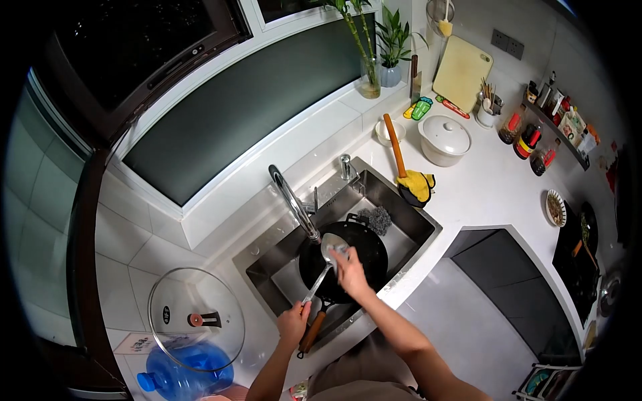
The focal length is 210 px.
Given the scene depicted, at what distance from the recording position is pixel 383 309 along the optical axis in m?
0.410

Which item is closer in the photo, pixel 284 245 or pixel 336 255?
pixel 336 255

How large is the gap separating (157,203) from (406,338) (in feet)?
2.601

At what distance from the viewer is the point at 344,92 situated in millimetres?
799

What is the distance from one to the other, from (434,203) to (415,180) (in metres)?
0.110

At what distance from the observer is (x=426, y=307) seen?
1.159 m

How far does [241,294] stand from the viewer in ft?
2.104

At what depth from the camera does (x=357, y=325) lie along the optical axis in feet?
1.745

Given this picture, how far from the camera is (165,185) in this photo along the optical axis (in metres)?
0.530

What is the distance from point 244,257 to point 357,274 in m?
0.428

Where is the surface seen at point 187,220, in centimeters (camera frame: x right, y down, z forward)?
(-47.7, 8.7, 65.0)

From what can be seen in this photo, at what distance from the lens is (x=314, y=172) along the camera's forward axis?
0.779 meters

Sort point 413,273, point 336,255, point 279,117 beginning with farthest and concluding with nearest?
point 279,117
point 413,273
point 336,255

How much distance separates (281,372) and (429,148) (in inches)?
34.80

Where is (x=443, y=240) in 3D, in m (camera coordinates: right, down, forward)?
(0.435, 0.148, 0.598)

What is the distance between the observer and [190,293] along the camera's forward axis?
2.014 feet

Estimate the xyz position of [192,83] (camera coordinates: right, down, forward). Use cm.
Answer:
(-31.1, -28.6, 38.9)

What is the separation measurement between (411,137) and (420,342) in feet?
2.429

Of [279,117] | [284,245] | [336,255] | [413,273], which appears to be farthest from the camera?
[284,245]

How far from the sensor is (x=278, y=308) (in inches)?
26.13

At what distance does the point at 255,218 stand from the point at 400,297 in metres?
0.548

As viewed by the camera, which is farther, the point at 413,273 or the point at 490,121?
the point at 490,121
